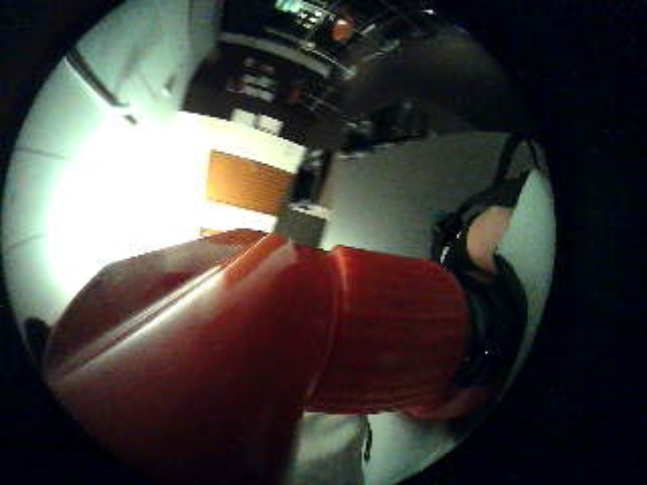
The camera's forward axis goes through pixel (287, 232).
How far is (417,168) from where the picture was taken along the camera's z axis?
34.6cm
